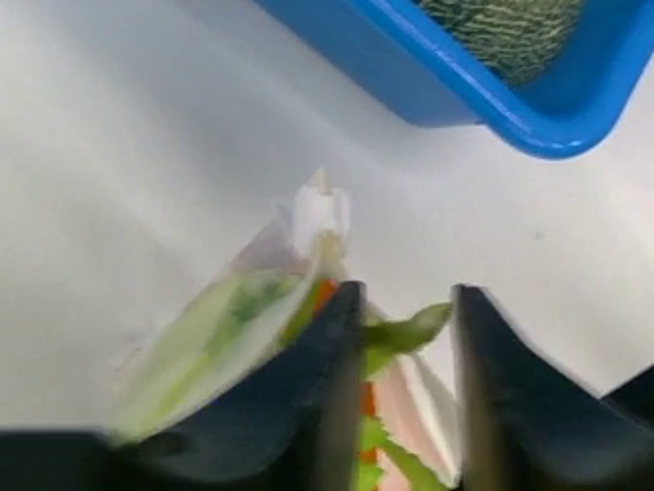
Report the depth value at the point at (350, 348). Answer in mm. Tell me briefly.

Somewhere near 115 mm.

Which of the point at (362, 65) and the point at (491, 317) is at the front, depth-wise? Tell me briefly.

the point at (491, 317)

How far away from the viewer does the point at (132, 244) sit? Answer in mm. Tell me briefly.

Roughly 371 mm from the viewpoint.

Is the point at (456, 183) at less than 900 mm from the camera? Yes or no?

yes

Is the distance from the camera to the point at (203, 91) smaller than the distance from the camera to the point at (403, 38)? Yes or no?

no

